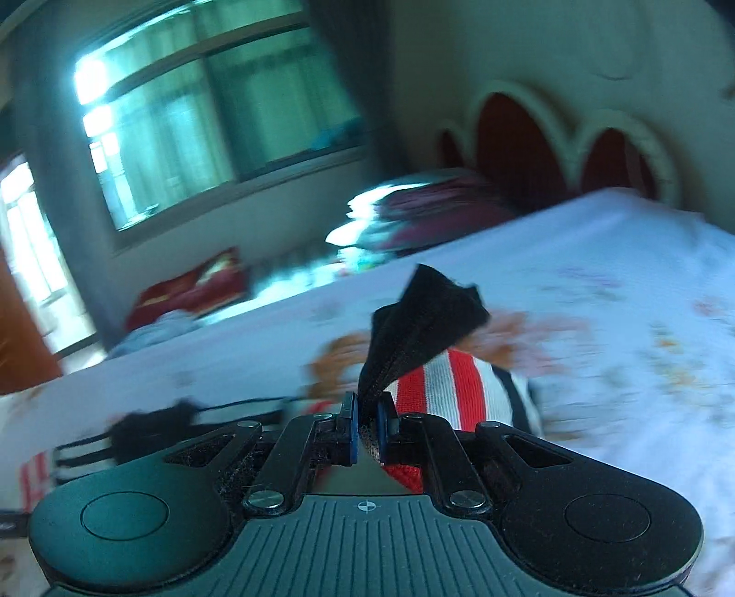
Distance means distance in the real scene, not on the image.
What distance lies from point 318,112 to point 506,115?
3.992 ft

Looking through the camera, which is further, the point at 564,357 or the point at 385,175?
the point at 385,175

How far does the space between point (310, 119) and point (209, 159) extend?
0.655 metres

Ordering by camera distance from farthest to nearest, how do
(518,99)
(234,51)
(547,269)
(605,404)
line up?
(234,51), (518,99), (547,269), (605,404)

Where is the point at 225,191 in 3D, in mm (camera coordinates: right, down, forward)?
(-784, -707, 1719)

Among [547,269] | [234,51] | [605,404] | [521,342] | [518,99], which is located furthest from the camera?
[234,51]

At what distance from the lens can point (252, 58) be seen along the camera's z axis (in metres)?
1.539

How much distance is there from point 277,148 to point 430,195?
1.269 m

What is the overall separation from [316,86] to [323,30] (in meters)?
0.419

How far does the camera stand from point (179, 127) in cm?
160.0

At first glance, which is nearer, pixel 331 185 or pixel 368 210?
pixel 368 210

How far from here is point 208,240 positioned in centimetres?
175.6

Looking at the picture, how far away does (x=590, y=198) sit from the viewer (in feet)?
1.747

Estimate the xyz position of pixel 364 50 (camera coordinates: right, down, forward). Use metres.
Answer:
(-0.003, -1.435, 1.430)

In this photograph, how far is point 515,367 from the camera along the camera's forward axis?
0.305 metres

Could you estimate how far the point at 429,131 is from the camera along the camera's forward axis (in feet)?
5.674

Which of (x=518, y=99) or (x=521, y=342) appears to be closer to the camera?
(x=521, y=342)

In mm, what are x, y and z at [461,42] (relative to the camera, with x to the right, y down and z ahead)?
(449, -1275, 1161)

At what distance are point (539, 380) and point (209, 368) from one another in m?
0.420

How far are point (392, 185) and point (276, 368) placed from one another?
93.5 cm

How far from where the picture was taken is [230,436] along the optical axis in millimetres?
79

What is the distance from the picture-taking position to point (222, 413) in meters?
0.355

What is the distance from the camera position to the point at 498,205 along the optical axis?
1.007 m
